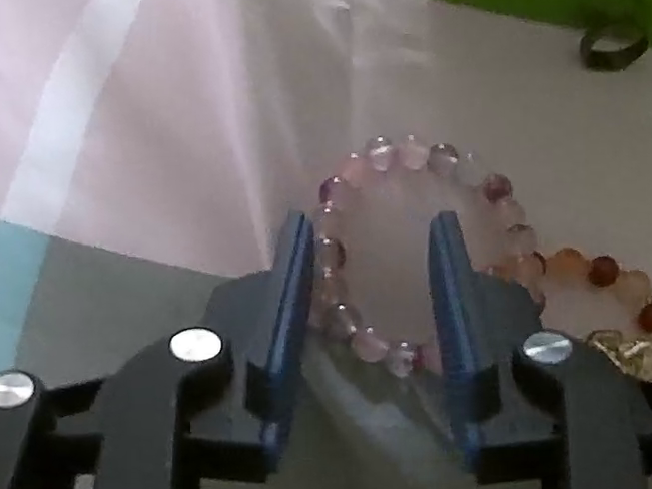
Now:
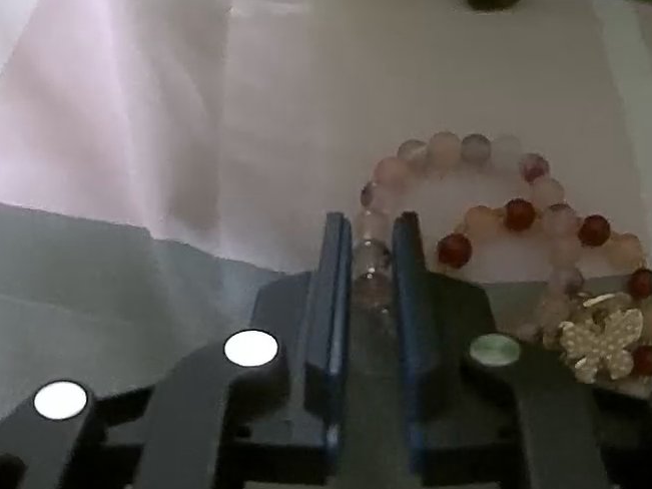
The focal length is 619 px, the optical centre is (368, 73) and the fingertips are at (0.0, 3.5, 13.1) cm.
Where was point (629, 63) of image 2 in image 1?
out of view
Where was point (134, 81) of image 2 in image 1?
[250, 129]
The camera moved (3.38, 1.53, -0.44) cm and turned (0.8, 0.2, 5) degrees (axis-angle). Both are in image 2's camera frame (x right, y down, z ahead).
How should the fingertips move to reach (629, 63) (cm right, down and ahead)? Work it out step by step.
In image 1: out of view, so can't triangulate
Estimated depth ≈ 17.8 cm
Right of the camera ≈ 8.0 cm
Down from the camera ≈ -0.3 cm
From the fingertips = (right, down, depth) - fingertips = (8.0, -0.3, 17.8) - (0.0, 3.5, 13.1) = (8.0, -3.8, 4.7) cm
If I closed now, would that point be between the fingertips? no
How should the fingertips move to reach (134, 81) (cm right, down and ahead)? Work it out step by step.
In image 1: (250, 129)
Lens distortion: too large to triangulate
Estimated depth ≈ 13.8 cm
Right of the camera ≈ -5.5 cm
Down from the camera ≈ 0.2 cm
From the fingertips = (right, down, depth) - fingertips = (-5.5, 0.2, 13.8) - (0.0, 3.5, 13.1) = (-5.5, -3.3, 0.7) cm
If I closed now, would that point be between the fingertips? no
